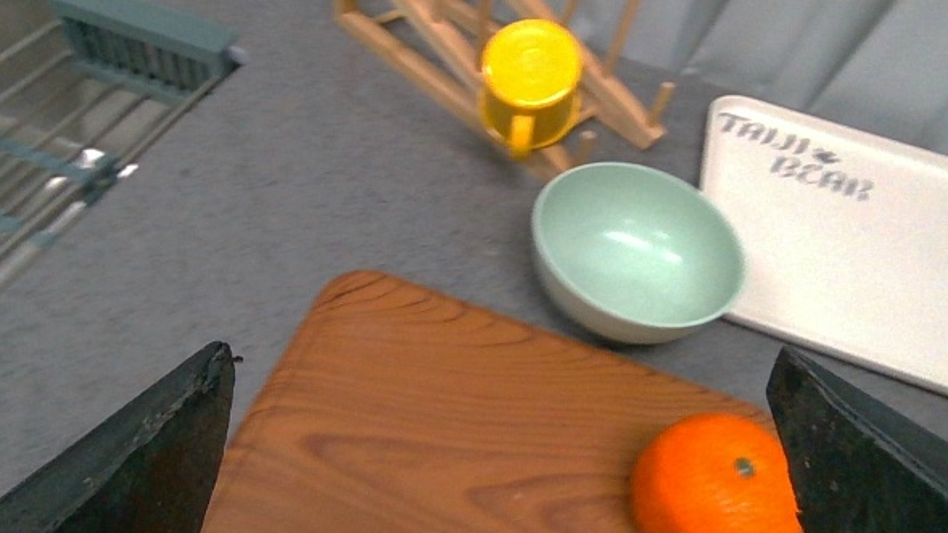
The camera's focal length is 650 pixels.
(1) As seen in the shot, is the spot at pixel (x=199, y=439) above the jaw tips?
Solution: No.
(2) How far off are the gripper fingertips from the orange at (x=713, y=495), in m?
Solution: It's 0.23 metres.
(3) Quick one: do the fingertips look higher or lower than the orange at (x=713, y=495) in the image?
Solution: The fingertips are higher in the image.
